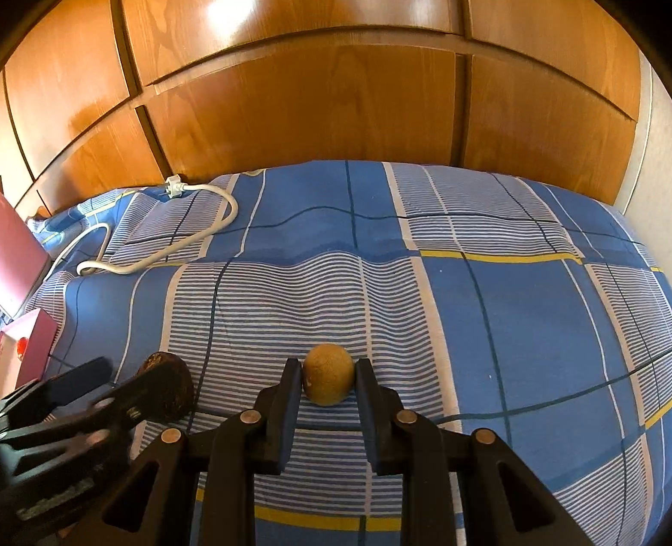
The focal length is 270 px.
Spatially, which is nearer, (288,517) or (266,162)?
(288,517)

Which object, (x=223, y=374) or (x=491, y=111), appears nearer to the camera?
(x=223, y=374)

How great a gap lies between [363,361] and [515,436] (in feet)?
0.29

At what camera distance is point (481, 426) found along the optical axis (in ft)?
0.31

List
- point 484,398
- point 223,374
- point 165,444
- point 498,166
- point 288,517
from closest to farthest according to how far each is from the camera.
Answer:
point 165,444 < point 288,517 < point 484,398 < point 223,374 < point 498,166

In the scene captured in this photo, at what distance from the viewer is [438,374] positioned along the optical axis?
0.373ft

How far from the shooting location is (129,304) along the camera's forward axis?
0.523 feet

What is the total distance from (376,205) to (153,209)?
0.936 feet

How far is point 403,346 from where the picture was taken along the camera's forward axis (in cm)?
12.7

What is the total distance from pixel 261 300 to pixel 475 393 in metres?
0.13

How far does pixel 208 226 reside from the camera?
0.22 meters

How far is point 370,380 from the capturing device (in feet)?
0.32

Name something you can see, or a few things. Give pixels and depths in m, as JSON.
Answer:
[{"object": "small tan fruit", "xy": [327, 379], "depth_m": 0.106}, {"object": "blue checked cloth", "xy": [526, 317], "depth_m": 0.131}]

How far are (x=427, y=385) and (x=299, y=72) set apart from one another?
0.30 meters

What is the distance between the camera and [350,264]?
0.17 m

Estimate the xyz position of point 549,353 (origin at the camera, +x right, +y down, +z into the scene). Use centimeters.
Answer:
(12.8, 4.4, 11.3)

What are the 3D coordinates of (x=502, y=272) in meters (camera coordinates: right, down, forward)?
(0.115, -0.003, 0.157)

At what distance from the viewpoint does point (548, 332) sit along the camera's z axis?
122 millimetres
